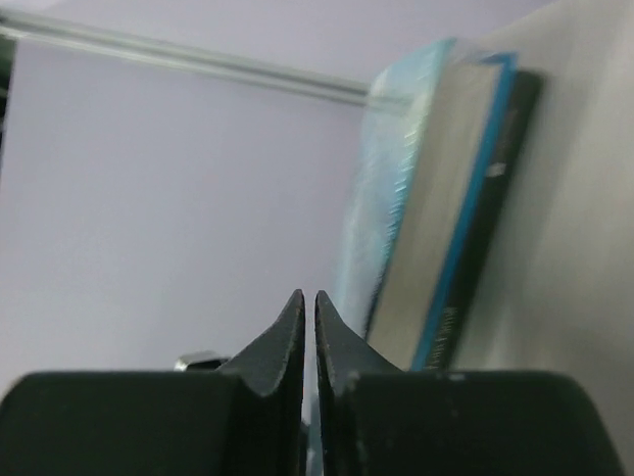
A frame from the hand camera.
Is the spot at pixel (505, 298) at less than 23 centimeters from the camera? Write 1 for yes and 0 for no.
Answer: 1
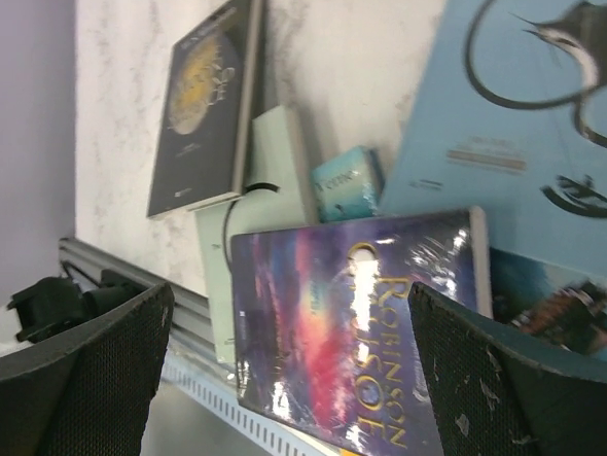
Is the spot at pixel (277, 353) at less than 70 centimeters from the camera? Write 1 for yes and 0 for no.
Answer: 1
